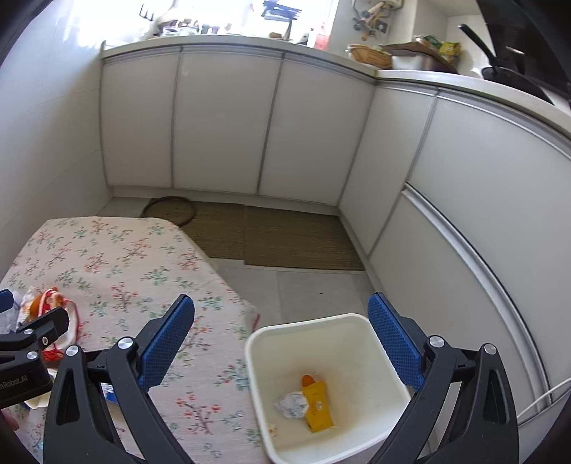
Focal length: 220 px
How far back from the lens is the spot at (x=291, y=141)? 86 centimetres.
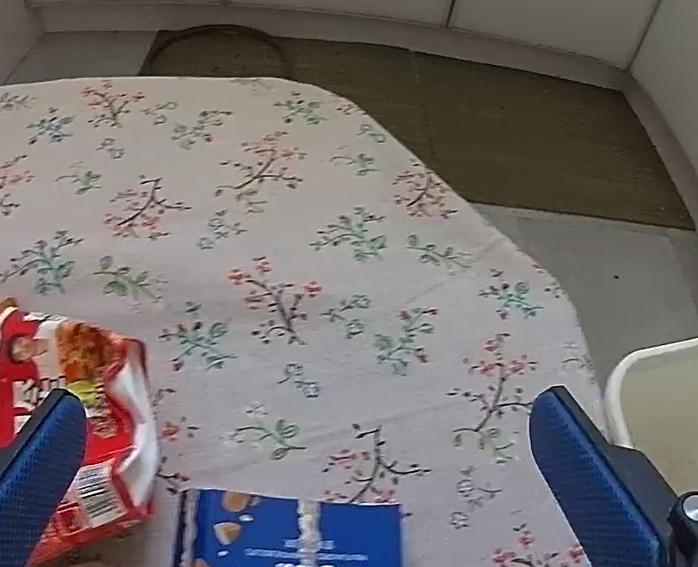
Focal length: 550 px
How far back from the lens is the spot at (x=231, y=206)? 36 centimetres.
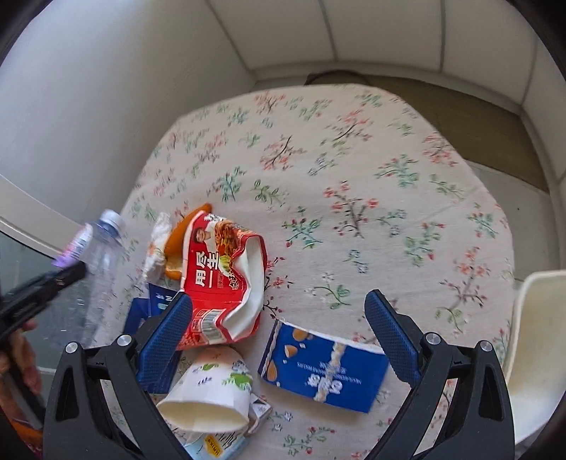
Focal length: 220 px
How far back from the lens is the spot at (x=444, y=268)? 15 centimetres.
